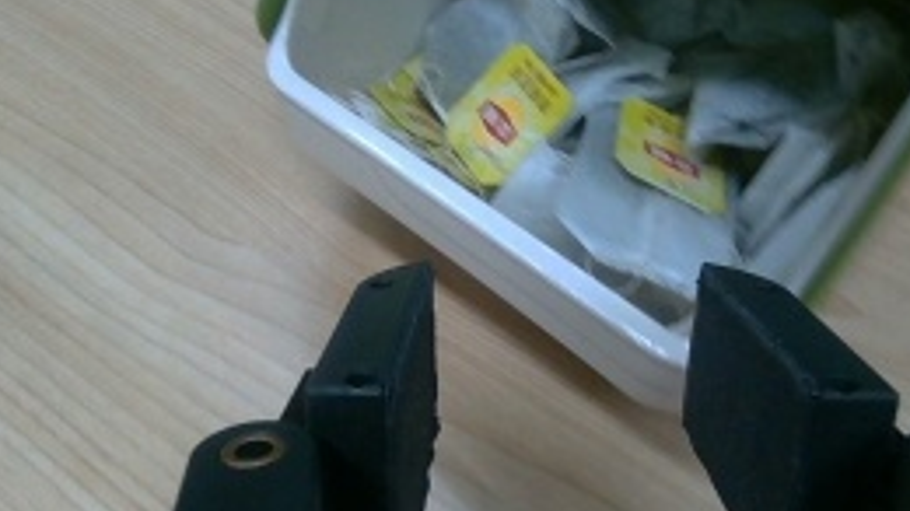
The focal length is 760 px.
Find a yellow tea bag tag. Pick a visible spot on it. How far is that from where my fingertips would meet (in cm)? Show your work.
Where the fingertips would meet: pixel (549, 337), depth: about 11.2 cm
Yellow tea bag tag: pixel (512, 110), depth: about 19.4 cm
Forward = object depth - fingertip depth = 19.4 - 11.2 = 8.2 cm
Right of the fingertips: about -0.3 cm
Down from the fingertips: about -5.3 cm
Straight-line distance = sqrt(forward^2 + right^2 + down^2) = sqrt(8.2^2 + (-0.3)^2 + (-5.3)^2) = 9.8 cm
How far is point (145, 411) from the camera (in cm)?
19.2
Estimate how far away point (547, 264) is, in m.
0.147
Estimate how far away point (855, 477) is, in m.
0.072
